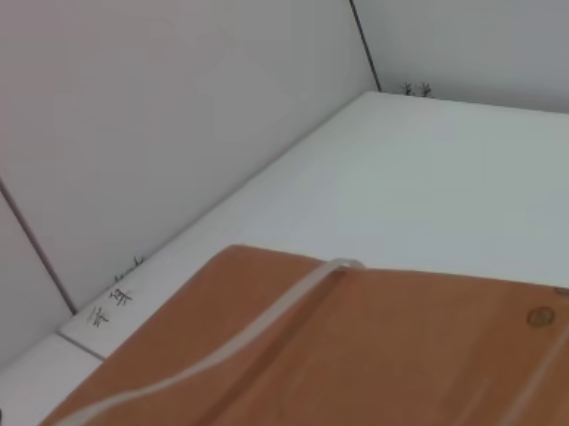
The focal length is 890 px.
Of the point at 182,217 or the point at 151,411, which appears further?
the point at 182,217

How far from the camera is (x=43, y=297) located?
87.1cm

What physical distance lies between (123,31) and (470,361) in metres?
0.48

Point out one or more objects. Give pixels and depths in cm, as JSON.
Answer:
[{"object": "box", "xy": [485, 403], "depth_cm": 50.6}]

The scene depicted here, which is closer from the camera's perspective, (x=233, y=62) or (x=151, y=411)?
(x=151, y=411)

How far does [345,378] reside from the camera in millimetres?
566

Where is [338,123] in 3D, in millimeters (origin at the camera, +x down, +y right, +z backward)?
(-101, 60, -998)

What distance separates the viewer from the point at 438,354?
554 millimetres

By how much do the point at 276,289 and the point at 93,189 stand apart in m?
0.28

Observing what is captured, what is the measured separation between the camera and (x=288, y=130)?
39.21 inches

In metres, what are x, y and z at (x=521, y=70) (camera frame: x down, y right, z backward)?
(-0.138, 0.228, -0.842)

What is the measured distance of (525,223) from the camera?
0.69 m

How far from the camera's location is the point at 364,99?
102.4cm

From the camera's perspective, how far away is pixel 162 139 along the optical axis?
2.961 feet

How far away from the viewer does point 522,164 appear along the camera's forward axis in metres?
0.77

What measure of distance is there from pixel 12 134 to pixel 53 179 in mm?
58

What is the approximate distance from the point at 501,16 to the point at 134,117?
0.36m

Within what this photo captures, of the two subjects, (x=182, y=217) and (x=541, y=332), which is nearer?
(x=541, y=332)
